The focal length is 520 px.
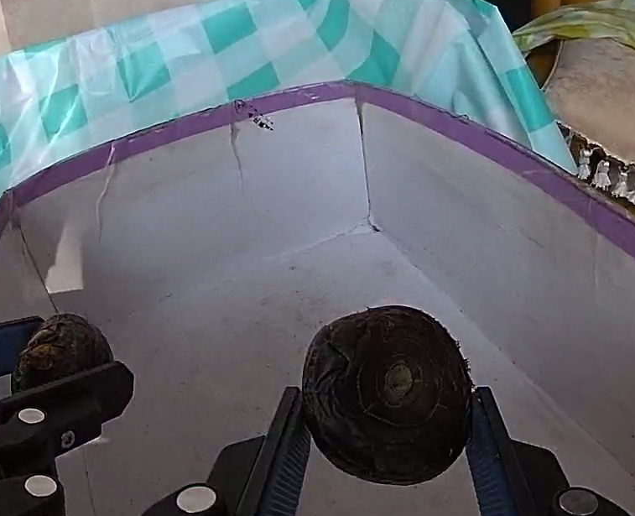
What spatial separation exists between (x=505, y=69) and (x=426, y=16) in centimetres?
8.4

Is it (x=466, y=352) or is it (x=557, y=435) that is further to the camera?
(x=466, y=352)

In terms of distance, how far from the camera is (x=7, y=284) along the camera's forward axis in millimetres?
242

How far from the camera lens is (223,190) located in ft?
1.122

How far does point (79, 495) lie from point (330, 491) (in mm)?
130

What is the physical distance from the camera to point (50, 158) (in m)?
0.552

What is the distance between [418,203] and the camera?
31.7 centimetres

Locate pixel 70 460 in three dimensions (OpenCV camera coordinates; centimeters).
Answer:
(-13.6, 10.5, 23.9)

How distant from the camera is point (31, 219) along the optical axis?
280mm

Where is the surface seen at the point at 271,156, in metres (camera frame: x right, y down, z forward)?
(-0.032, -0.068, 0.344)

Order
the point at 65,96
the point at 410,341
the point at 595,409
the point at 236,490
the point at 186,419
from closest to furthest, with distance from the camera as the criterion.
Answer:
the point at 236,490 < the point at 410,341 < the point at 595,409 < the point at 186,419 < the point at 65,96

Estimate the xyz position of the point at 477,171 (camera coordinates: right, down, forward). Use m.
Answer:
(0.081, -0.045, 0.253)

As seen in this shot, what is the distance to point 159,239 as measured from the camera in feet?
1.101

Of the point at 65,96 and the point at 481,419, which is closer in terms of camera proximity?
the point at 481,419

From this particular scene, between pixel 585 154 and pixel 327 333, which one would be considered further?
pixel 585 154

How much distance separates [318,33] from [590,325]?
411mm

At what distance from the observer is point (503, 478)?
81 mm

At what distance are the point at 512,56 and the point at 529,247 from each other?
0.207 meters

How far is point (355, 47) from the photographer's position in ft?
1.430

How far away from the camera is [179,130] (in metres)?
0.314

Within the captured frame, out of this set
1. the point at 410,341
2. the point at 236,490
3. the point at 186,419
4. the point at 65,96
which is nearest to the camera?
the point at 236,490

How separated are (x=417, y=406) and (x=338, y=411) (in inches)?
0.67

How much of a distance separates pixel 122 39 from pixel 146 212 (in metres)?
0.340
